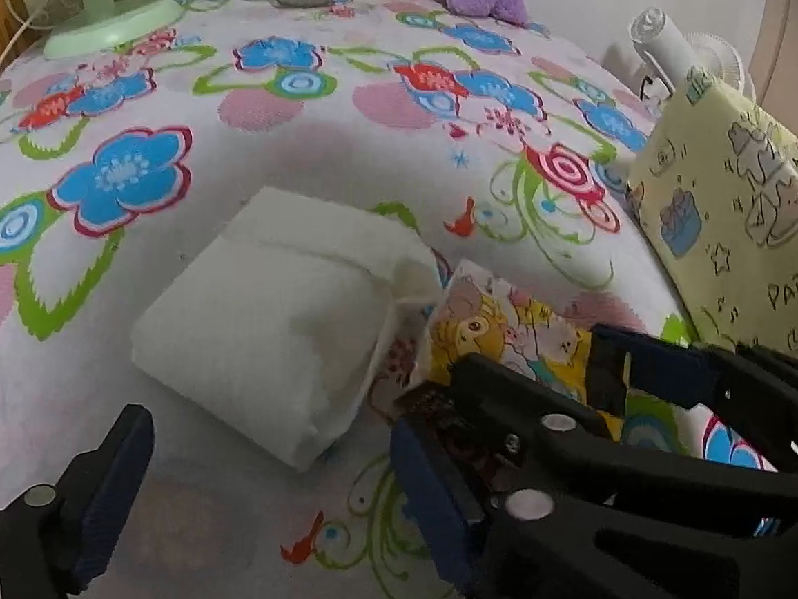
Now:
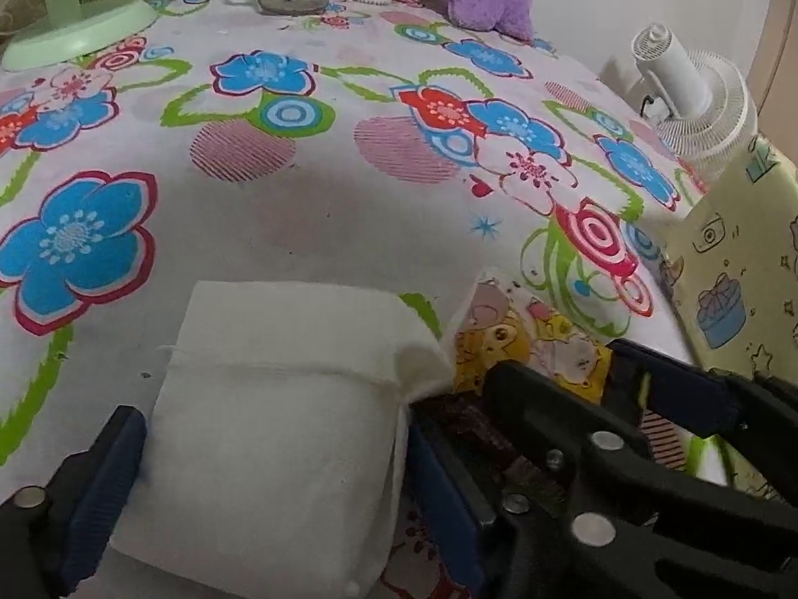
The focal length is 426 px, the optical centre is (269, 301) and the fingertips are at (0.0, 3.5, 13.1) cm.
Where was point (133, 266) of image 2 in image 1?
[173, 189]
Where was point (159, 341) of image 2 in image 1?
[195, 236]
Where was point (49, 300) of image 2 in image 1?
[104, 214]
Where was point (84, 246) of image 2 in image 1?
[133, 178]
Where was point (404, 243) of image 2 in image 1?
[390, 169]
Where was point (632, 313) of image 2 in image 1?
[597, 227]
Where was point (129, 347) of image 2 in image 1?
[170, 241]
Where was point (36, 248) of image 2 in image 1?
[92, 182]
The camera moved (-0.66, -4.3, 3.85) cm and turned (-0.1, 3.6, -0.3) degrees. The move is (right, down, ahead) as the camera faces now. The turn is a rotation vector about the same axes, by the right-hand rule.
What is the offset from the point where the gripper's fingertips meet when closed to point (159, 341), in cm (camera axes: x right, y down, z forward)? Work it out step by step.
Match in image 1: (195, 236)
Lens distortion: small
With the camera's turn undone = (195, 236) rotated by (0.1, -3.6, 0.3) degrees = (167, 234)
Shift in y = 234 - 341 = -107 px
Pixels from centre = 234 - 301 = -67 px
Depth = (focal length * move down - pixels from centre * move ahead) / shift = (426 * (-4.3) - (-67) * 3.85) / (-107) = (-1831.8 - (-257.95)) / (-107) = -1573.85 / (-107) = 14.7 cm
Right of the camera = (x - centre x) * depth / focal length = (159 - 269) * 14.7 / 426 = -3.8 cm
Down from the camera = (y - centre y) * depth / focal length = (341 - 301) * 14.7 / 426 = 1.4 cm
Offset = (right, down, depth) - fingertips = (-3.8, 1.4, 14.7) - (0.0, 3.5, 13.1) = (-3.8, -2.1, 1.6) cm
Would closing now pinch that exact spot? no
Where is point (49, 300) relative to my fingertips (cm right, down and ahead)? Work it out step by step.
Match in image 1: (104, 214)
Lens distortion: too large to triangulate
Depth: about 15.2 cm
Right of the camera: about -8.7 cm
Down from the camera: about -0.1 cm
Offset = (right, down, depth) - fingertips = (-8.7, -0.1, 15.2) - (0.0, 3.5, 13.1) = (-8.7, -3.6, 2.1) cm
Would closing now pinch that exact spot? no
